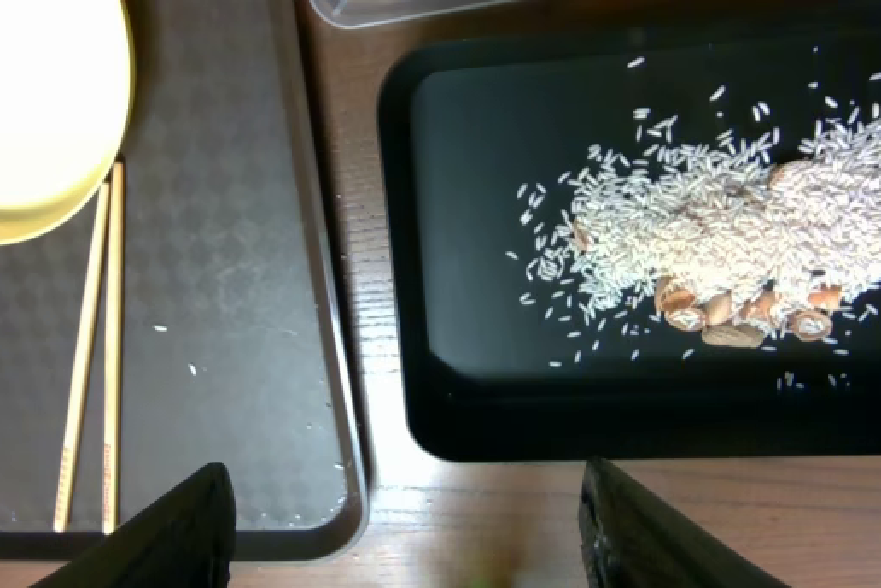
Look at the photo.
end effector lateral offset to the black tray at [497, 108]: 4.3 centimeters to the right.
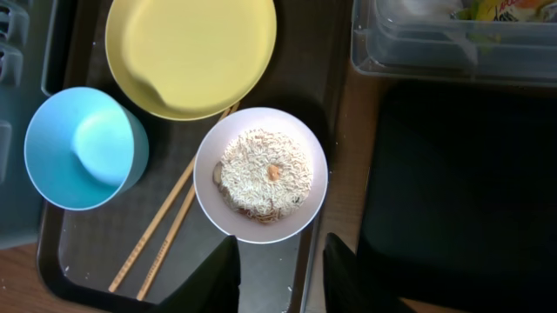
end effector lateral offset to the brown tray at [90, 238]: 21.4 centimeters to the left.
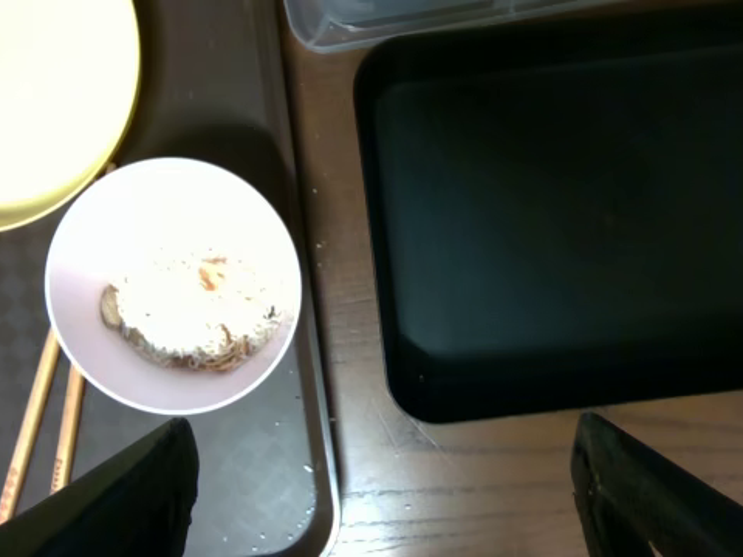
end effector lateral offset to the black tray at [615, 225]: 13.3 centimeters to the right.
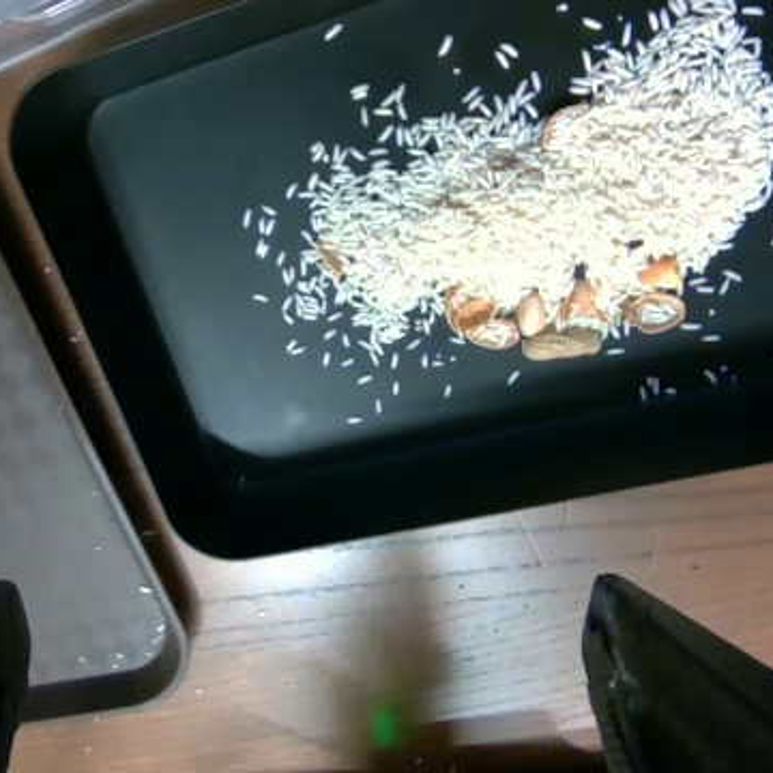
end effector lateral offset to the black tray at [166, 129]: 4.7 centimeters to the left.
